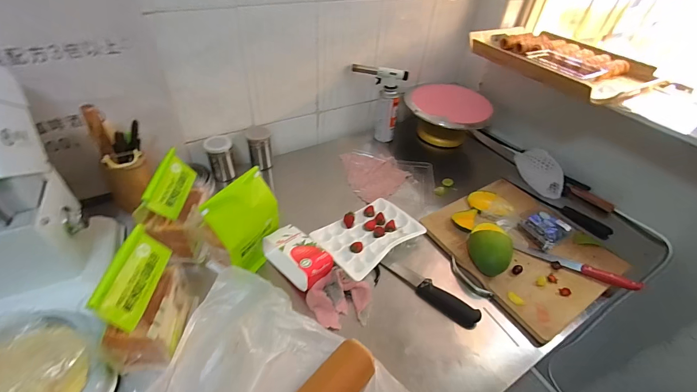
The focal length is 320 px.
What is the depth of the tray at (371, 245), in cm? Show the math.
Edges: (334, 261), (403, 210)
Physical size ~ 19.6 cm
Size in the image = sqrt((403 - 334)**2 + (261 - 210)**2) = 86 px
Depth = focal length * physical size / size in the image = 320 * 19.6 / 86 = 72.9 cm
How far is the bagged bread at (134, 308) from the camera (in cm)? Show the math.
Edges: (173, 258), (110, 364)
Physical size ~ 19.7 cm
Size in the image = sqrt((173 - 110)**2 + (364 - 258)**2) = 123 px
Depth = focal length * physical size / size in the image = 320 * 19.7 / 123 = 51.3 cm
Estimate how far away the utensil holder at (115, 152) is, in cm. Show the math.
Edges: (92, 104), (130, 213)
Physical size ~ 26.1 cm
Size in the image = sqrt((130 - 92)**2 + (213 - 104)**2) = 115 px
Depth = focal length * physical size / size in the image = 320 * 26.1 / 115 = 72.6 cm
